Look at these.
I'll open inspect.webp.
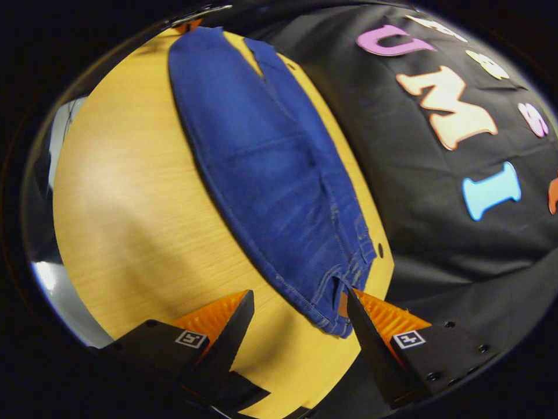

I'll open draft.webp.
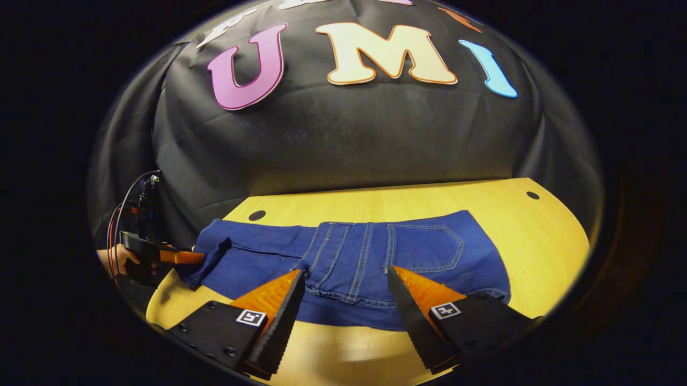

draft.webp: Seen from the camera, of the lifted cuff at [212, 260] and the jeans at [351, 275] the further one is the lifted cuff.
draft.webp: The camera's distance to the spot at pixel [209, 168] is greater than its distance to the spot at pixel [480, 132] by 116 mm.
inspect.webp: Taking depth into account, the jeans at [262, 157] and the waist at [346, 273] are 258 mm apart.
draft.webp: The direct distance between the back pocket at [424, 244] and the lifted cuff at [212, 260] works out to 407 mm.
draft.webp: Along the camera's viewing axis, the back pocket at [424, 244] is 241 mm out.
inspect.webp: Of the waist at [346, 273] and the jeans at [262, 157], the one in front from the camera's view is the jeans.
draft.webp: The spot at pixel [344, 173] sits 478 mm from the camera.
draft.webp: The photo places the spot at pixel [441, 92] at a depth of 316 mm.
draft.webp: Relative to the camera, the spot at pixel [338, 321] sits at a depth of 158 mm.
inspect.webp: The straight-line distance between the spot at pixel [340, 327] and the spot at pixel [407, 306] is 663 mm.
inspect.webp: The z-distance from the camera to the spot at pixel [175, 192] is 144 mm.
